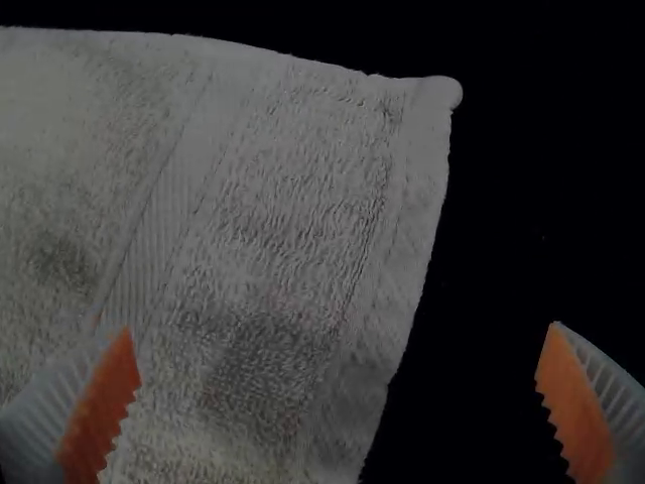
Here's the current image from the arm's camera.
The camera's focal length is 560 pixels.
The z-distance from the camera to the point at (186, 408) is 137 mm.
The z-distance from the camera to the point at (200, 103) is 167 mm.
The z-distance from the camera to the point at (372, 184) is 154 mm.
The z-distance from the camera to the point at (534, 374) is 134 mm.
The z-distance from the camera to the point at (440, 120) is 153 mm.
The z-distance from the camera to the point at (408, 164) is 152 mm.
